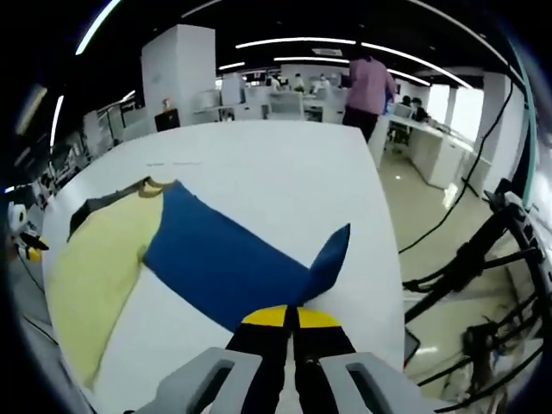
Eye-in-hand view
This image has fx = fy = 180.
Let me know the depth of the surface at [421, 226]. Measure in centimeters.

138.1 centimeters

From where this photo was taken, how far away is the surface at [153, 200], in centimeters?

30.8 centimeters

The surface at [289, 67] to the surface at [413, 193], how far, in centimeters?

519.7 centimeters

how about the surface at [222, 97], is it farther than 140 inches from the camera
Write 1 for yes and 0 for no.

0

